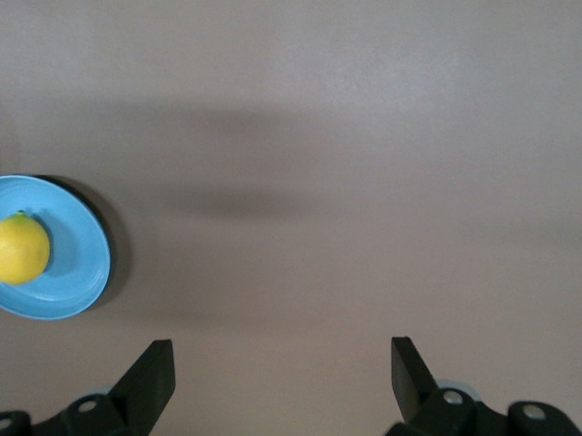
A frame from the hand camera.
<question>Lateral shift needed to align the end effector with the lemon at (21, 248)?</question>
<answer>Left: 0.329 m.</answer>
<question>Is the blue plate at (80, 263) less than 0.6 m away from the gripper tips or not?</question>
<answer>Yes.</answer>
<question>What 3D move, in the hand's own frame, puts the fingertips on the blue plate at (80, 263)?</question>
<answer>Left: 0.290 m; down: 0.052 m; forward: 0.326 m.</answer>
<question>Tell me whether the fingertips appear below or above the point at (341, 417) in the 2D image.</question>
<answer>Above.</answer>
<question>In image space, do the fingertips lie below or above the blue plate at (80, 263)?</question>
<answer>Below.</answer>
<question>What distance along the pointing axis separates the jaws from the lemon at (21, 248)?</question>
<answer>0.276 m.</answer>
